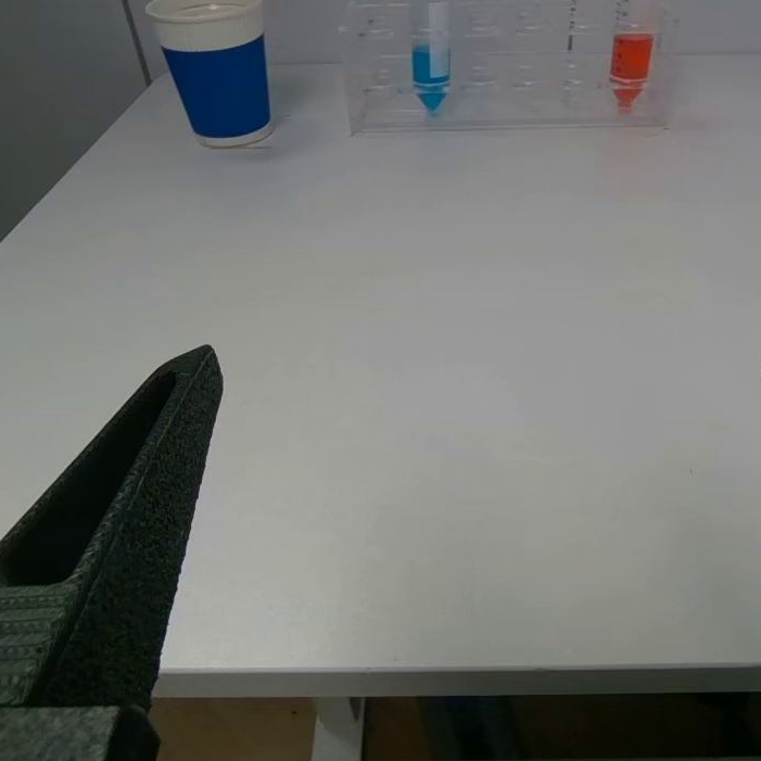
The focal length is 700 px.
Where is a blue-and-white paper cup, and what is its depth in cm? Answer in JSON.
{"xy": [230, 104], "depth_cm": 50.2}
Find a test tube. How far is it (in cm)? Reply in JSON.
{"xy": [438, 50], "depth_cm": 50.4}
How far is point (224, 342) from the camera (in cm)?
34.0
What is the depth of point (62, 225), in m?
0.441
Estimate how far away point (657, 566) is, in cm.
23.8
